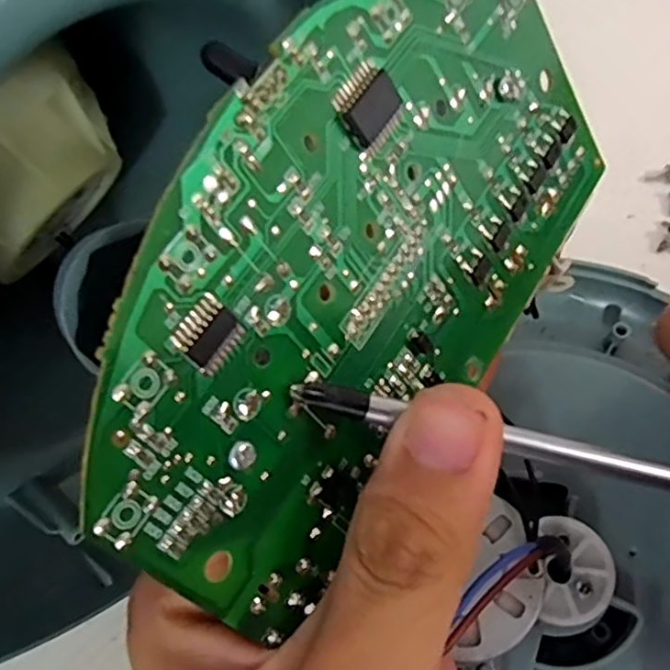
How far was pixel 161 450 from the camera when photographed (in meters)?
0.10

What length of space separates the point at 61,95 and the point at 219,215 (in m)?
0.12

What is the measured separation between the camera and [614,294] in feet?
0.86

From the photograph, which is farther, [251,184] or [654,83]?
[654,83]

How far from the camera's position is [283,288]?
11.3cm

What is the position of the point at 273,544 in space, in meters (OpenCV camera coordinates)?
(-0.011, 0.039, 0.115)

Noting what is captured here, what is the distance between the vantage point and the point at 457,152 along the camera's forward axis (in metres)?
0.14

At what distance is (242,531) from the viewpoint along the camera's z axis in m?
0.11

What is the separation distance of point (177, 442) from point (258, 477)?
0.02 meters

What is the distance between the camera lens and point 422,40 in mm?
131

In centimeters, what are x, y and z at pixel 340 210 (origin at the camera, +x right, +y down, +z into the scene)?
(0.1, -2.3, 12.0)

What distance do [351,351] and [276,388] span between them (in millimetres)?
18

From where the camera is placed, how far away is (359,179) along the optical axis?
123 mm

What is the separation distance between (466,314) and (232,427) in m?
0.06

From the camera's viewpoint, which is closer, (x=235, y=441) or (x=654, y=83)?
(x=235, y=441)

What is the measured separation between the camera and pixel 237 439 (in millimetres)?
108

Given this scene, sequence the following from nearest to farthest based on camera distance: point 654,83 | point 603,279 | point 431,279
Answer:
1. point 431,279
2. point 603,279
3. point 654,83

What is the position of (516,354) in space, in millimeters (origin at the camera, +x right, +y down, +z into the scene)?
(70, 8, 249)

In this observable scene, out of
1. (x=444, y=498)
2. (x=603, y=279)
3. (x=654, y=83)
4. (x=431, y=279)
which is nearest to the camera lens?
(x=444, y=498)

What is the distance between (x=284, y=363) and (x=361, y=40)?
0.06 m

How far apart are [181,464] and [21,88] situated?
0.14 metres

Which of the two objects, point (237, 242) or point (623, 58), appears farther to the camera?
point (623, 58)

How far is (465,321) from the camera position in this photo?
145 mm
